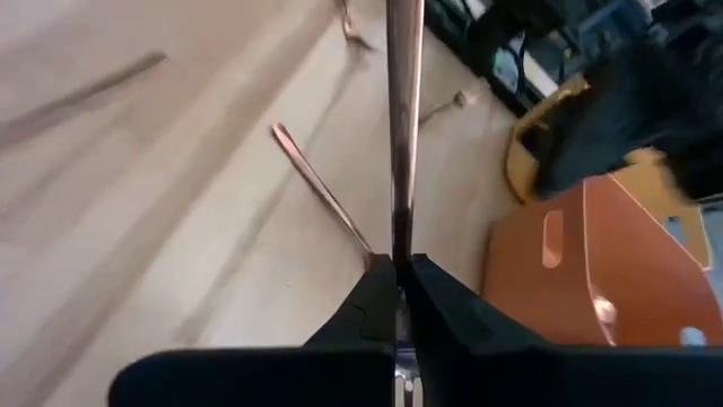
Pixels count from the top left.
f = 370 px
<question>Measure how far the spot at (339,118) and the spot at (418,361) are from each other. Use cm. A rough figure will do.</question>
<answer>29 cm or so.</answer>
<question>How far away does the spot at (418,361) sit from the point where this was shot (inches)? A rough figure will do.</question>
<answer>Somewhere near 3 in.</answer>
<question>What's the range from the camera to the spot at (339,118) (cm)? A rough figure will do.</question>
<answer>I'd estimate 35 cm.</answer>
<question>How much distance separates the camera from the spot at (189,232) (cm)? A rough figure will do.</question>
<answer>Approximately 24 cm.</answer>
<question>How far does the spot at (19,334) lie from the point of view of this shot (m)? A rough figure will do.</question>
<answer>The depth is 0.18 m.</answer>
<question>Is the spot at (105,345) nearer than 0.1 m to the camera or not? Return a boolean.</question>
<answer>false</answer>
